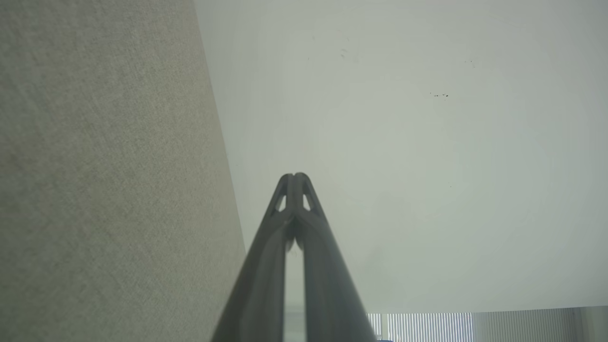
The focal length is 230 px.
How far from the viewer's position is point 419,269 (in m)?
0.902

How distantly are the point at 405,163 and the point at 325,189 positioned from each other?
0.252 meters

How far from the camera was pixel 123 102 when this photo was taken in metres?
0.176

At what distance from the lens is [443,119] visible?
60.3 cm

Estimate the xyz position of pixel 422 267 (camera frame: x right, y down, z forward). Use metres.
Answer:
(0.475, 0.404, 0.897)

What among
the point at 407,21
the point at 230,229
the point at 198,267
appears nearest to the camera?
the point at 198,267

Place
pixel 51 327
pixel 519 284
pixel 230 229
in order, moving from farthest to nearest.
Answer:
pixel 519 284, pixel 230 229, pixel 51 327

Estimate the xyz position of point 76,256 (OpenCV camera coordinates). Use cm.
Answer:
(-14.1, 5.8, 14.0)

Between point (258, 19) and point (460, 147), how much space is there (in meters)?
0.619

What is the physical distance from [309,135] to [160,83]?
44.5 cm

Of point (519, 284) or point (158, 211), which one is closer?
point (158, 211)

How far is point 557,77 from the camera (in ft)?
1.713

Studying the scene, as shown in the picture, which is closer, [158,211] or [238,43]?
[158,211]

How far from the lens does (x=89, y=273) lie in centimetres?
14.9

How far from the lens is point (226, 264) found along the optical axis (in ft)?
1.314

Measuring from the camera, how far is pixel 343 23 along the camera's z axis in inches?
19.18

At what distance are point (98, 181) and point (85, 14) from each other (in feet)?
0.357

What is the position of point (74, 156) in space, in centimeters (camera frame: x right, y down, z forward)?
(-13.9, -0.5, 13.8)

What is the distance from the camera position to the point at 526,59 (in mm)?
510

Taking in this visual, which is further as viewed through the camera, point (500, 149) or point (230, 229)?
point (500, 149)

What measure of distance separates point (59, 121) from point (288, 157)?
21.97 inches

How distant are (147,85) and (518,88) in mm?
764

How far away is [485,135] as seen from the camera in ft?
2.038
